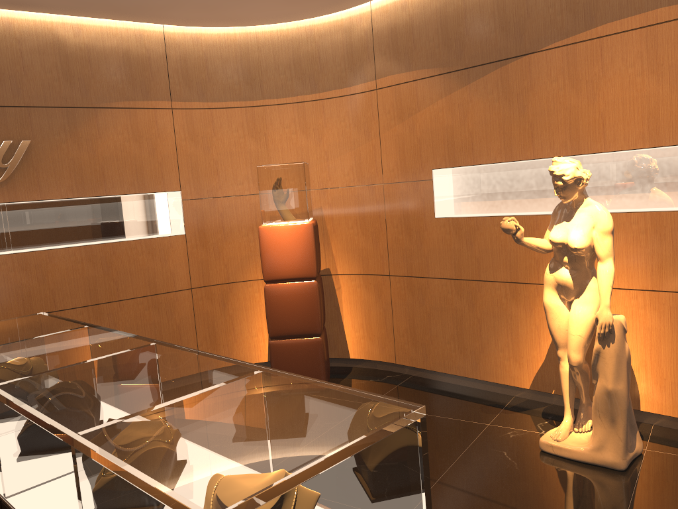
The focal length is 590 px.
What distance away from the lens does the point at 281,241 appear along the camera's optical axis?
193 inches

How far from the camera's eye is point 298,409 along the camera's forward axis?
1.43 meters

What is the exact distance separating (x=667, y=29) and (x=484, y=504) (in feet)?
9.84

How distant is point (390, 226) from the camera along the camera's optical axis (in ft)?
17.3

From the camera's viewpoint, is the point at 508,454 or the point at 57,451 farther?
the point at 508,454

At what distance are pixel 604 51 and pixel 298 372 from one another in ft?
11.0

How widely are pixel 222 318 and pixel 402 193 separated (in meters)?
2.12

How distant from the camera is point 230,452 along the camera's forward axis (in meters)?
1.22

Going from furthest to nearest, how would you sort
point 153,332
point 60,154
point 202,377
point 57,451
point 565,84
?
point 153,332
point 60,154
point 565,84
point 202,377
point 57,451

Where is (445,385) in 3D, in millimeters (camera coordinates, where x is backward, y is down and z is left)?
(-5075, 1130, -924)

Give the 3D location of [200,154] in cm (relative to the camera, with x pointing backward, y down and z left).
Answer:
(-551, -94, 130)

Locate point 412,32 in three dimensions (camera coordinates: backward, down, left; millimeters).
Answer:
(-4849, -1834, -604)

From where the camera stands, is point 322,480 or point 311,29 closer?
point 322,480

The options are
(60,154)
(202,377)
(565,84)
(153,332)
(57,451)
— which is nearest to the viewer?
(57,451)

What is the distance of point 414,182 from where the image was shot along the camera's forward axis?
5034 mm

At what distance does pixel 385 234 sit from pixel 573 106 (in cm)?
196

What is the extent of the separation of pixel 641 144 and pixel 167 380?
3.34m

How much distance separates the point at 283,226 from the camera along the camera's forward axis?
489 centimetres

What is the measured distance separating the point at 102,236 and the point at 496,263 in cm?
331

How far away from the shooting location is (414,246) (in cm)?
513

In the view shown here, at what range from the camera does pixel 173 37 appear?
17.5 ft

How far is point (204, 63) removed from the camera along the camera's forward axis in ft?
17.9

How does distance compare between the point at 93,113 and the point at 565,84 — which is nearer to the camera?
the point at 565,84
